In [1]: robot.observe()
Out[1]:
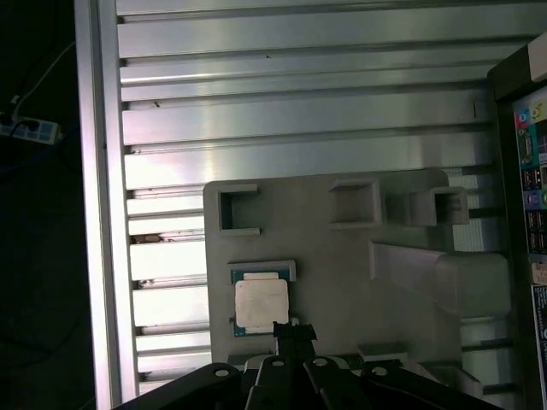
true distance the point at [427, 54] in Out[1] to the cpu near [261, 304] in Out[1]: 269 millimetres
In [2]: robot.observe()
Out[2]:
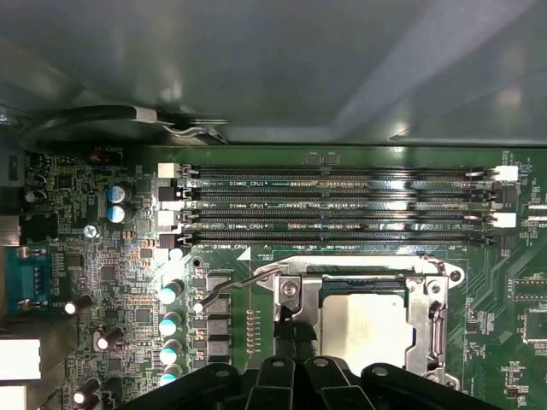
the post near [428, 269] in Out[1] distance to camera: 184 millimetres
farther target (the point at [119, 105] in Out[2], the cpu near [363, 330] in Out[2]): The cpu near [363, 330] in Out[2]
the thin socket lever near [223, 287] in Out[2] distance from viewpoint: 163 millimetres
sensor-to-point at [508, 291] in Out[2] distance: 170 millimetres
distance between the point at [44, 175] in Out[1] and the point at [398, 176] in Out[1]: 1155 millimetres
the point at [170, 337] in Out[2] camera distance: 167 millimetres
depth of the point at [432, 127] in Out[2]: 131 millimetres
